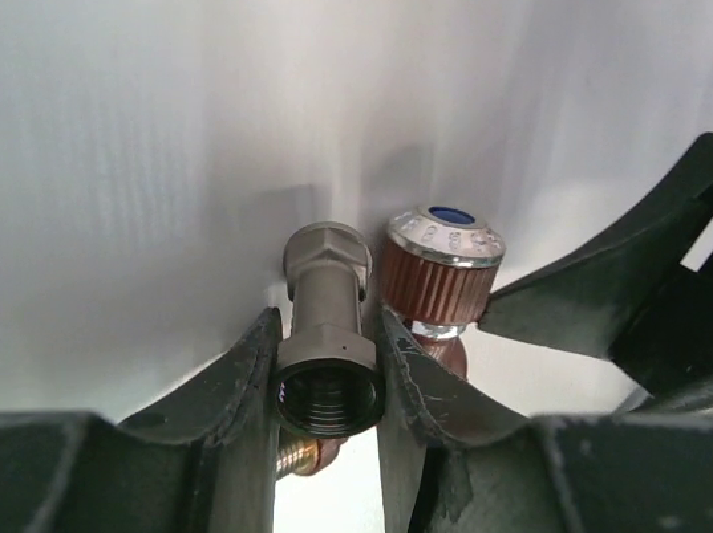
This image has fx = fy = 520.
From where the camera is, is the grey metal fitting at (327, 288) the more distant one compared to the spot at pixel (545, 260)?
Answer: no
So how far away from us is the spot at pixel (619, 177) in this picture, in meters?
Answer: 0.334 meters
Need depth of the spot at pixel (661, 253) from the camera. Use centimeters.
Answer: 20.2 centimeters
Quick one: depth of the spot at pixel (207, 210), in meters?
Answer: 0.129 meters
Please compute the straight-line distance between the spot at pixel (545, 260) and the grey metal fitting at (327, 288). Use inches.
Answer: 7.6 inches
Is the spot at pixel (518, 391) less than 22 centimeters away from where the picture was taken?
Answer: no
